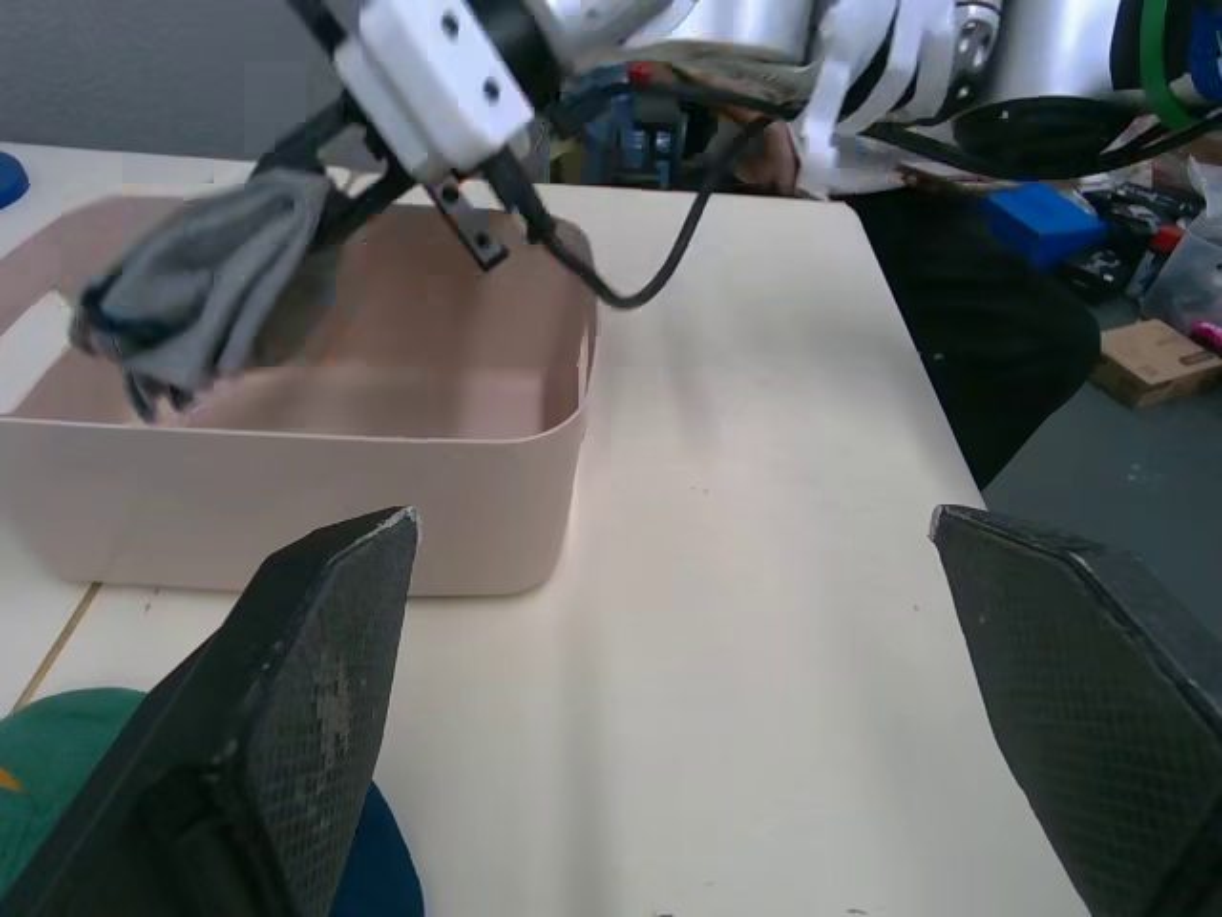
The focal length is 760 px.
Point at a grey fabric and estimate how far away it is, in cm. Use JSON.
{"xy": [222, 295], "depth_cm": 23.6}
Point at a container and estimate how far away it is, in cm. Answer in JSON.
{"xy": [434, 400], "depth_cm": 39.4}
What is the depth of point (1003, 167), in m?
0.33
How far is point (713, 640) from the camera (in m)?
0.31
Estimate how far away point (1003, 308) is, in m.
0.86
